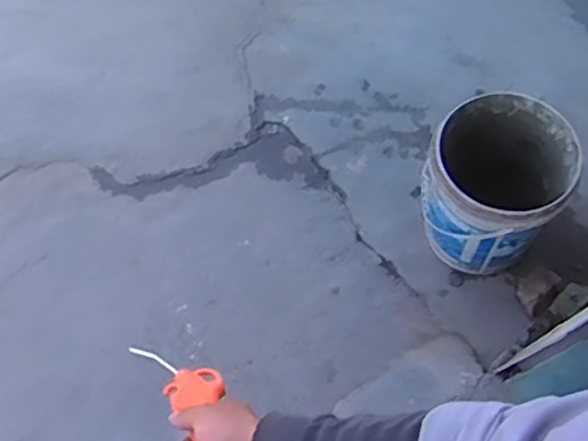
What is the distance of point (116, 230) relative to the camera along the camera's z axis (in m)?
1.720

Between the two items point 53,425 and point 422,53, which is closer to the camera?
point 53,425

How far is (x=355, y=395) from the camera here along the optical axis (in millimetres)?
1506

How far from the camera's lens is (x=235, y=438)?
2.030 ft

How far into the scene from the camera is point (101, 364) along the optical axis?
1.596m

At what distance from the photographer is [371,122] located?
71.76 inches

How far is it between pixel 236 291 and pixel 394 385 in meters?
0.429

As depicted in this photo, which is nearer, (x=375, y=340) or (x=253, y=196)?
(x=375, y=340)

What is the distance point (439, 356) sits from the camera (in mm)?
1556

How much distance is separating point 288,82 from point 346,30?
224 millimetres

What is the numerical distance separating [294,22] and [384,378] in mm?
1022

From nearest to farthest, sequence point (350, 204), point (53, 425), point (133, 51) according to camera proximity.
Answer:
point (53, 425)
point (350, 204)
point (133, 51)

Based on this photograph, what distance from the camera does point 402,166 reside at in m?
1.774

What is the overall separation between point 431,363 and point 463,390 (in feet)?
0.301

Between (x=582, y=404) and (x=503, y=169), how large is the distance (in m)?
1.189

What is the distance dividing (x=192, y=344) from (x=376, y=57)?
0.922 meters

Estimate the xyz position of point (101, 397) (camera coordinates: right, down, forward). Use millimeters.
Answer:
(-435, 399, 1569)

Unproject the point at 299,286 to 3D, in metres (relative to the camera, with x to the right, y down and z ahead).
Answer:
(0.013, 0.158, 1.644)

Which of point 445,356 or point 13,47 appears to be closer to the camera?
point 445,356

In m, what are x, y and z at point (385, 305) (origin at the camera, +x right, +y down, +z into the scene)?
(0.217, 0.202, 1.625)

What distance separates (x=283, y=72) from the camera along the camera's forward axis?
190.3 centimetres

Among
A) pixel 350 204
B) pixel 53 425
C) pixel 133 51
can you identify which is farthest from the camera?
pixel 133 51

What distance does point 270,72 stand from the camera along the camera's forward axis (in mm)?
1907
